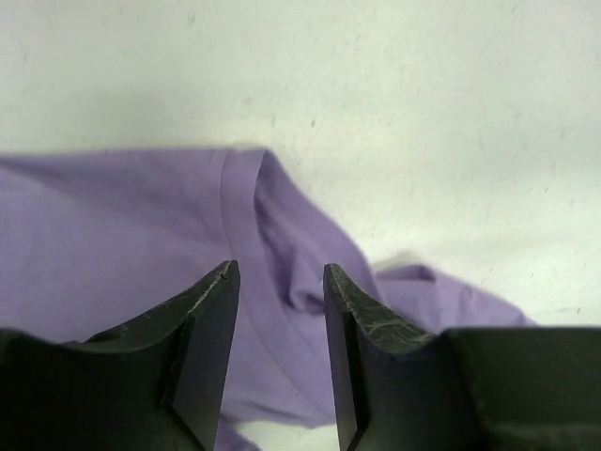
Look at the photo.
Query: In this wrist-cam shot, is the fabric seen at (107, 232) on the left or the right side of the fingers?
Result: Left.
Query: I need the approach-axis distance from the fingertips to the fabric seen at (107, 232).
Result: 0.051 m.
